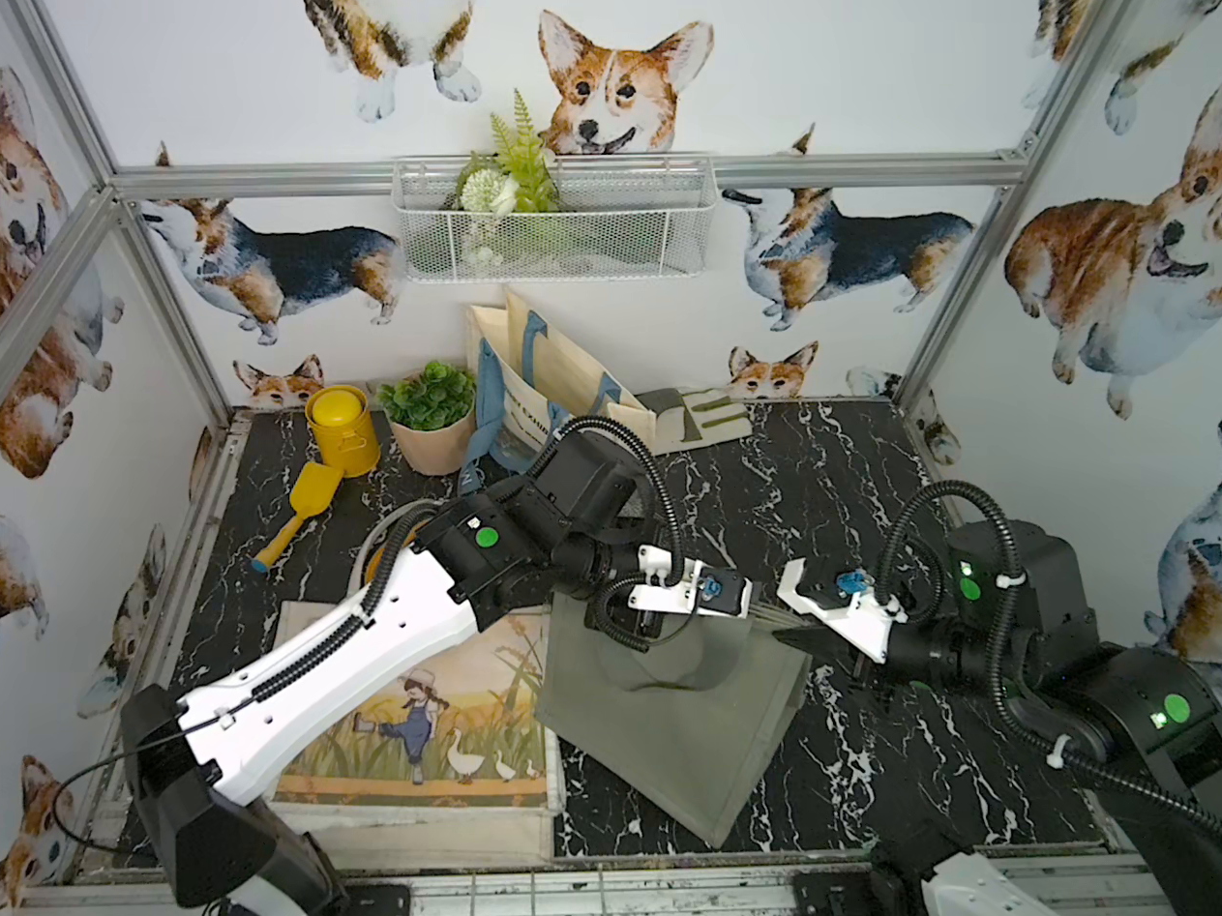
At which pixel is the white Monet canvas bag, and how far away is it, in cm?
(522, 831), 79.8 cm
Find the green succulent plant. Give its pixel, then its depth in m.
(439, 396), 1.050 m
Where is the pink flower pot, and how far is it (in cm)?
(437, 452), 109.1 cm
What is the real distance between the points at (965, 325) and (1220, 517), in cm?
48.2
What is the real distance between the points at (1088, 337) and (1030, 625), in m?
0.623
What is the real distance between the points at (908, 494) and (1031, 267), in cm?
35.7
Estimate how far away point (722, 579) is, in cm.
54.1
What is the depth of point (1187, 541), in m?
0.754
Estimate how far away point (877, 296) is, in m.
1.124
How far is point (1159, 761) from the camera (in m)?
0.399
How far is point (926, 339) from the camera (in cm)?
117.7
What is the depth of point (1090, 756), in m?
0.414
